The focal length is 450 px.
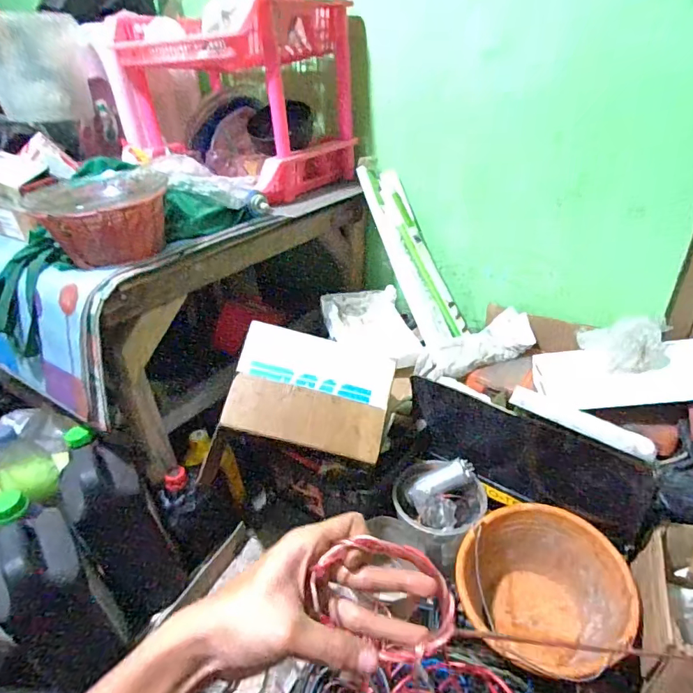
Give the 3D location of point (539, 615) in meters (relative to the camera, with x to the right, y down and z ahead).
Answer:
(0.340, 0.474, 0.772)

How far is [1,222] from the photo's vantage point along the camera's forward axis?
88.2 cm

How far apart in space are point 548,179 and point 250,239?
2.021 feet

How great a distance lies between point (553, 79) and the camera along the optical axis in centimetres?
82.8

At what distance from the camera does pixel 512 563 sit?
839mm

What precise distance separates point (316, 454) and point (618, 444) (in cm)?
50.9

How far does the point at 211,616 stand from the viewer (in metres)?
0.275

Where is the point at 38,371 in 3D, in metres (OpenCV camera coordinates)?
(-0.544, 0.045, 0.807)

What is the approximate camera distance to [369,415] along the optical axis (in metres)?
0.761

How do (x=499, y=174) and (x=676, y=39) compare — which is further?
(x=499, y=174)

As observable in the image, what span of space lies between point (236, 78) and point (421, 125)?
1.911 ft

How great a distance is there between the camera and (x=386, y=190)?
1.016 m

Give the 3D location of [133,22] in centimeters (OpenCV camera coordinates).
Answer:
(-44.6, -68.0, 96.8)

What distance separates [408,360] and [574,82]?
2.019ft

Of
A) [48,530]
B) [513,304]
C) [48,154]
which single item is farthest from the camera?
[513,304]

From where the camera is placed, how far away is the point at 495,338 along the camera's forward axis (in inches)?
40.65

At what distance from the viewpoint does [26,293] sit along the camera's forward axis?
0.745 metres

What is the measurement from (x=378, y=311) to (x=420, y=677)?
749 mm

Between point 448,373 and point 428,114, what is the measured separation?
22.28 inches

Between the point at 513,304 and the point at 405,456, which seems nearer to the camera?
the point at 405,456

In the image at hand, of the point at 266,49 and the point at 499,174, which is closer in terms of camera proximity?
the point at 266,49

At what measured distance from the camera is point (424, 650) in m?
0.288

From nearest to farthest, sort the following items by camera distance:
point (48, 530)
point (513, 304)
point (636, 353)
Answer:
point (48, 530), point (636, 353), point (513, 304)
